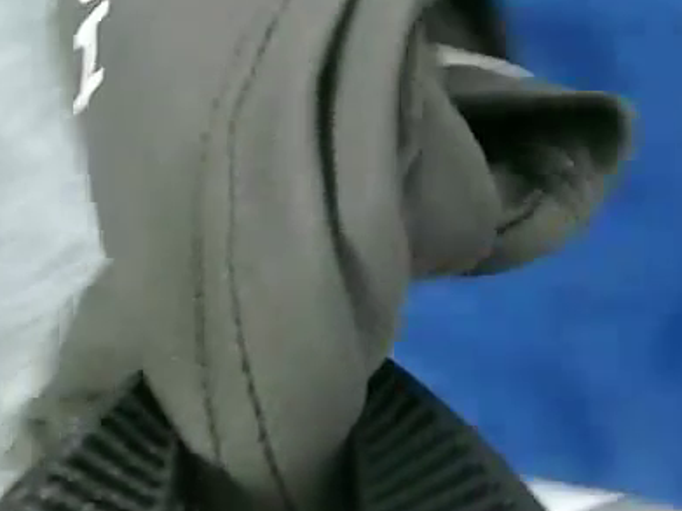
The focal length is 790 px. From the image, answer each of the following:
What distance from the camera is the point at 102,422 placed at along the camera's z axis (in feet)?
0.341

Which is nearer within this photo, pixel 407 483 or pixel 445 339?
pixel 407 483

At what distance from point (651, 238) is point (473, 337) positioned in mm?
67

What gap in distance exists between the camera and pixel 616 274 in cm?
26.8

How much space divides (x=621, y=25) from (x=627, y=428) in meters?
0.134

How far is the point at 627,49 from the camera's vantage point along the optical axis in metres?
0.261

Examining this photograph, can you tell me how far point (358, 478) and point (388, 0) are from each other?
0.058 meters

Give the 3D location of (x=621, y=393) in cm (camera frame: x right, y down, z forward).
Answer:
(9.4, 4.6, 26.9)

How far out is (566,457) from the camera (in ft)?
0.897

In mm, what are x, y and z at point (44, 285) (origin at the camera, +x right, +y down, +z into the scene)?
(-108, 11, 288)

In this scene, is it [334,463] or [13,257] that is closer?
[334,463]

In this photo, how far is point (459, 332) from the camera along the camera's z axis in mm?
277

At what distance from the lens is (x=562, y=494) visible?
282 mm

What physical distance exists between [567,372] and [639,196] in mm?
64

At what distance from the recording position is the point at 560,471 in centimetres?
27.4

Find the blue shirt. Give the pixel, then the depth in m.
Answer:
[654, 239], 0.264 m

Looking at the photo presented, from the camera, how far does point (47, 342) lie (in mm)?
288
